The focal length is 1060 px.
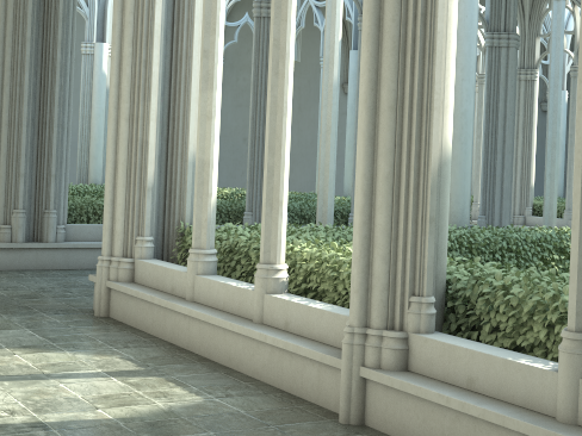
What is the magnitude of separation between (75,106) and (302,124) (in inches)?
266

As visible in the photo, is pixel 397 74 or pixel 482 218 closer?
pixel 397 74

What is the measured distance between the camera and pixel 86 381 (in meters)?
7.49

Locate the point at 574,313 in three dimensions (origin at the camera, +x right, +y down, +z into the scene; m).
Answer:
(1.39, 0.47, 5.13)

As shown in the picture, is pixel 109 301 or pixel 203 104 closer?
pixel 203 104

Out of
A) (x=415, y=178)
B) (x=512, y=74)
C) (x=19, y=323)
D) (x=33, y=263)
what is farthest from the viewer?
(x=512, y=74)

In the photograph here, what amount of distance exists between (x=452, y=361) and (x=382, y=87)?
170cm

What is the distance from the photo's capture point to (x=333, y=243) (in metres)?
8.23

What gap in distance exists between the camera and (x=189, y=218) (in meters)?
10.6

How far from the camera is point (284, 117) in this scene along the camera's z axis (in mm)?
7964

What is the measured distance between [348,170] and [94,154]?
5663 millimetres

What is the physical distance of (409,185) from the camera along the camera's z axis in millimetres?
6367

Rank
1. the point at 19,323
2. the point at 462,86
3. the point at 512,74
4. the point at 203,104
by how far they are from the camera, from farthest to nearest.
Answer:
the point at 512,74, the point at 462,86, the point at 19,323, the point at 203,104

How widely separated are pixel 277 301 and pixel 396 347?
167 cm

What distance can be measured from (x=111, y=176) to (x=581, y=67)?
20.5ft

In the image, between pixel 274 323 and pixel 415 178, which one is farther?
pixel 274 323

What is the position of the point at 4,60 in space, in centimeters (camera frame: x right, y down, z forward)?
(-385, -214, 1445)

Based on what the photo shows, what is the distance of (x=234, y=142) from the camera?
30.2 m

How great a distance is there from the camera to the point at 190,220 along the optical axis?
1061 centimetres

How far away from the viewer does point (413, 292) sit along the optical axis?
6.38 metres

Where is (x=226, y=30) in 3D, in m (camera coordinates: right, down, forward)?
(-1.83, -5.30, 29.80)

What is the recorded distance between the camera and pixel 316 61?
31270 mm

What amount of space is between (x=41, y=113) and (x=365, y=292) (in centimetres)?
921
